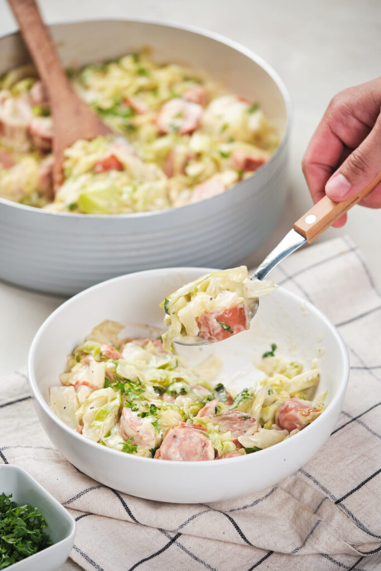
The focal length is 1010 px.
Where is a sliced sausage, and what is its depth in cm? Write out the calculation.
Pixel: (186, 445)
Endpoints: (160, 446), (211, 443)
Size in pixels = √((211 - 160)² + (446 - 443)²) = 51 px
Actual size ≈ 2.7 cm
Distance = focal length · actual size / size in pixels = 1010 · 2.7 / 51 = 53.5 cm
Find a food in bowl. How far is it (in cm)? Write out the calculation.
Pixel: (177, 401)
Endpoints: (52, 387), (319, 414)
Size in pixels = √((319 - 52)² + (414 - 387)²) = 268 px
Actual size ≈ 15.3 cm
Distance = focal length · actual size / size in pixels = 1010 · 15.3 / 268 = 57.7 cm
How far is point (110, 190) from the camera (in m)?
0.707
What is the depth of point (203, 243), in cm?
68.6
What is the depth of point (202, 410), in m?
0.570
